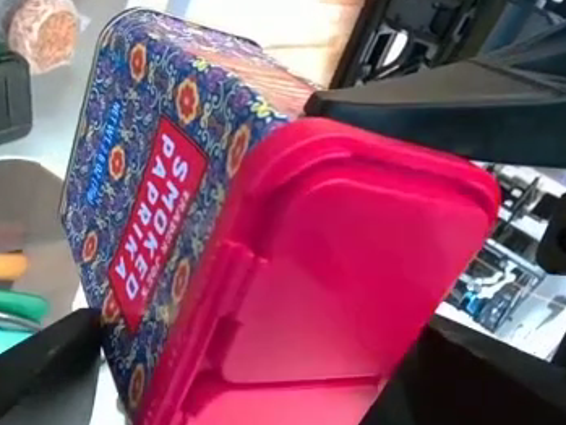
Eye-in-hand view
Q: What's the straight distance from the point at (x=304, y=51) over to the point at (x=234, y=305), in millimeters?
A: 430 millimeters
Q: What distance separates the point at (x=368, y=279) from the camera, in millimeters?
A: 80 millimeters
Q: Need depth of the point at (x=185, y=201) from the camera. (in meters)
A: 0.084 meters
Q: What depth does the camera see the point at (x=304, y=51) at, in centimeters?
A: 47.5 centimeters
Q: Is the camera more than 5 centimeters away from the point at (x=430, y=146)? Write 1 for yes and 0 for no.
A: 1
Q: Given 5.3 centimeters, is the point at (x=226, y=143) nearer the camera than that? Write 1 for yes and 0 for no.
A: 0
